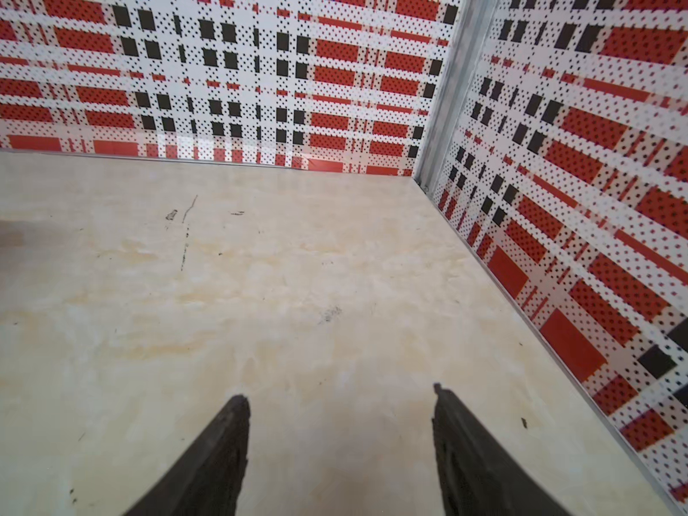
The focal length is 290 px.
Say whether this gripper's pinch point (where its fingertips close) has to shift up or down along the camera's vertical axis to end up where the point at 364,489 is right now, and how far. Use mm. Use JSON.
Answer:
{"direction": "down", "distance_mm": 85}

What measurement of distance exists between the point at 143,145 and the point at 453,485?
23.39 inches

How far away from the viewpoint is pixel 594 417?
0.788 ft

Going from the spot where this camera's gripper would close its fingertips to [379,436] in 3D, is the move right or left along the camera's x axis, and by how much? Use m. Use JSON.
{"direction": "right", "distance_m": 0.029}

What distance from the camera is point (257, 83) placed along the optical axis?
0.459 m

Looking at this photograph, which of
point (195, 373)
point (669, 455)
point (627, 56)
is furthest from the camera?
point (627, 56)

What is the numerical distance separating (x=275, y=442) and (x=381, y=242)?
254 millimetres

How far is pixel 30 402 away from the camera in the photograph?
0.184 meters

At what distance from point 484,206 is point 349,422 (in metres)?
0.373

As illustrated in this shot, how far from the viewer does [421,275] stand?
0.346 metres

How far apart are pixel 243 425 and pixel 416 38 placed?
1.798 ft

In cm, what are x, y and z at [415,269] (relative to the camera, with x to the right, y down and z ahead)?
(8.5, 1.3, 35.3)

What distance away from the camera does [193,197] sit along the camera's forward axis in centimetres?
41.4

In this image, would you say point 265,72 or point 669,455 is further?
point 265,72

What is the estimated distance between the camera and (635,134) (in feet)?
0.877

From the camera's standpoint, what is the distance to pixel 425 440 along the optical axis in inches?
8.18

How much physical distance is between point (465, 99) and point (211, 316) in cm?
50.8

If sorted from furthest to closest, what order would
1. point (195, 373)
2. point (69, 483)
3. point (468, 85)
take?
point (468, 85) > point (195, 373) > point (69, 483)

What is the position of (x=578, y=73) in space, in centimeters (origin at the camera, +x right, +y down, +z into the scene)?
(25.1, -18.6, 31.3)

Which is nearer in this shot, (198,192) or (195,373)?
(195,373)

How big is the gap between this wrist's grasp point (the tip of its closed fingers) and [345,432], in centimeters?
13.0

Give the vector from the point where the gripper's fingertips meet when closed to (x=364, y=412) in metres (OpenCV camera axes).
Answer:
(0.019, 0.059, 0.123)

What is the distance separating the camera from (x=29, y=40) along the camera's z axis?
38.1 cm

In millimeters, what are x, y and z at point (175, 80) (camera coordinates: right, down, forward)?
(-264, -259, 437)

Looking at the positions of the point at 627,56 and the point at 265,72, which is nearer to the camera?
the point at 627,56

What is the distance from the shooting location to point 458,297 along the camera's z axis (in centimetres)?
32.8

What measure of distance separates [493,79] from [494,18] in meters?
0.083
